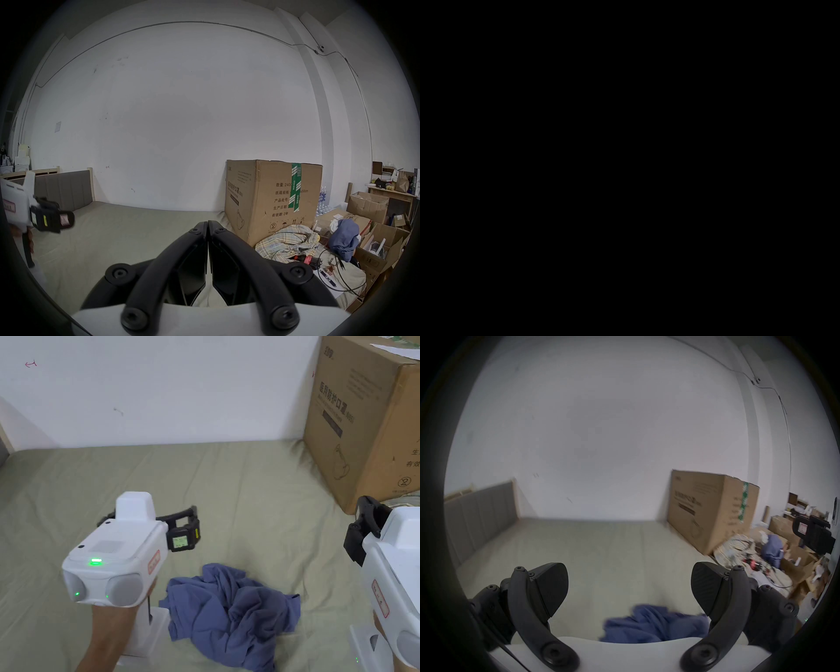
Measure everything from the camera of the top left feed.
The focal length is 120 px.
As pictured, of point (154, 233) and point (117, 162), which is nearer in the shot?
point (154, 233)

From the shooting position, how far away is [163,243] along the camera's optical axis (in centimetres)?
59.1

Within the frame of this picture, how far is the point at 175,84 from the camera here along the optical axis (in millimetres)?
1064

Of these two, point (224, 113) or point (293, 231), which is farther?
point (224, 113)

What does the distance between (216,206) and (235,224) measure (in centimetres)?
41.7

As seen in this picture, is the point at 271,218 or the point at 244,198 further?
the point at 244,198

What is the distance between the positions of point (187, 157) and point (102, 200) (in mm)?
1132

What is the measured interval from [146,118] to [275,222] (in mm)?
1355

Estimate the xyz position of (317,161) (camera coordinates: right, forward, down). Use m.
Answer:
(1.475, 1.295, -0.091)

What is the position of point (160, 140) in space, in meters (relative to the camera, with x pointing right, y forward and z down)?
(-0.462, 1.091, -0.257)

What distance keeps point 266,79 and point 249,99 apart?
1.404 feet

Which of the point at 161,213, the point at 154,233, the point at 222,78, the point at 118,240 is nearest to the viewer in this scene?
the point at 118,240

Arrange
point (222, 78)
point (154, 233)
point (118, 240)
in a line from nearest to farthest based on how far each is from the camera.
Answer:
point (118, 240) < point (154, 233) < point (222, 78)

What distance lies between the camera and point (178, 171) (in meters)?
1.127

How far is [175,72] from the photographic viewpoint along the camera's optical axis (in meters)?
1.051

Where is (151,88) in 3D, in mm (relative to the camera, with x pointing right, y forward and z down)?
(-614, 1038, -839)

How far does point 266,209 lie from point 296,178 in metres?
0.241

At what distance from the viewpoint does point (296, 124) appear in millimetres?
1215

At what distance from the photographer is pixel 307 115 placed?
1.225 meters

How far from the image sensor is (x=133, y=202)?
1091 mm

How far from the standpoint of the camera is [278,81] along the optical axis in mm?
1150

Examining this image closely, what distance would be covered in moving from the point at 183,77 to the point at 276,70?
3.886ft

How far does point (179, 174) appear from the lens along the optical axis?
113.0 cm
